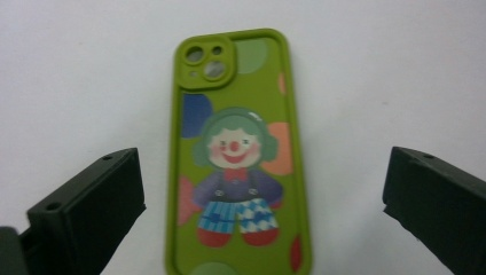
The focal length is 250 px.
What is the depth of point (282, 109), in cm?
14.8
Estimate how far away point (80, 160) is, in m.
0.162
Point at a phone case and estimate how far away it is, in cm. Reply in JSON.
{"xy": [238, 226], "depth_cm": 13.1}
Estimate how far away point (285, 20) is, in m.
0.180
